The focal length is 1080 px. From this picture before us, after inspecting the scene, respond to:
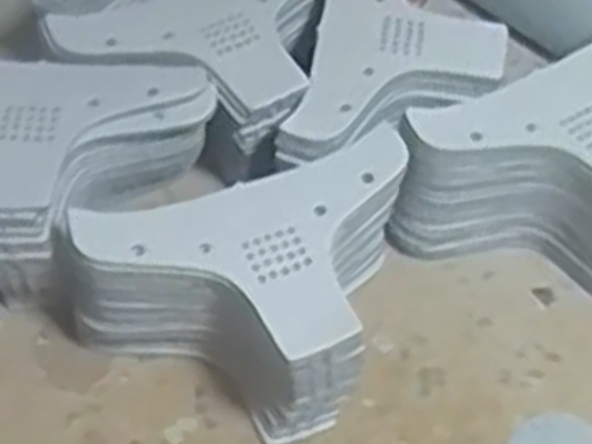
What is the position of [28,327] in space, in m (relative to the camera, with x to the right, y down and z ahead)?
(-0.099, 0.039, 0.395)

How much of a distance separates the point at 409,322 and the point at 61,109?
0.502ft

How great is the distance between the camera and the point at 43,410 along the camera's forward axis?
373 mm

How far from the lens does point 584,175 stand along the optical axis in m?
0.403

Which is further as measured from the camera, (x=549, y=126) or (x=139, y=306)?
(x=549, y=126)

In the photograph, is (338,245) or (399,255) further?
(399,255)

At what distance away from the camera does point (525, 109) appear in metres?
0.409

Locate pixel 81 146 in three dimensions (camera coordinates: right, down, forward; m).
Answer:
(-0.077, -0.027, 0.384)

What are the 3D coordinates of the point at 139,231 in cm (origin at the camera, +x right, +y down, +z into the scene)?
(-5.3, 0.3, 36.1)

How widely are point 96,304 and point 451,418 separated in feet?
0.440

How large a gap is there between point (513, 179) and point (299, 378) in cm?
12.0

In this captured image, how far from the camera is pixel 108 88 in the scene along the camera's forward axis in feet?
1.308

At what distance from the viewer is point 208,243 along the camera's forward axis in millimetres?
359

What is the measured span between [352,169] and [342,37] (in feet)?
0.235

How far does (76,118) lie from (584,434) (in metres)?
0.204

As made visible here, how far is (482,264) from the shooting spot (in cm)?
43.4

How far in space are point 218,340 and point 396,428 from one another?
72mm

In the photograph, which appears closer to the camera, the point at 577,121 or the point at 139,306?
the point at 139,306

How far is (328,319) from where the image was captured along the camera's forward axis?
0.344 metres

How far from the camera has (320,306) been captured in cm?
34.9

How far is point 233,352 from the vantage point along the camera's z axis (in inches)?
14.88
